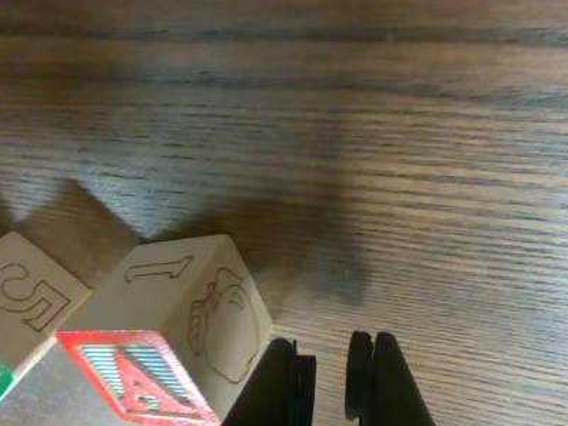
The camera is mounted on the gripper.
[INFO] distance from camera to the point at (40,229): 13.4 cm
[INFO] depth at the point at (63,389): 18.7 cm
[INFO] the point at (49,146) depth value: 11.4 cm
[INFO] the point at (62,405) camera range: 19.6 cm
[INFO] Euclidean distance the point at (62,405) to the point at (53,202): 11.2 cm
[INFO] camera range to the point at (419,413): 6.2 cm
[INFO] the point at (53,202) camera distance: 12.5 cm
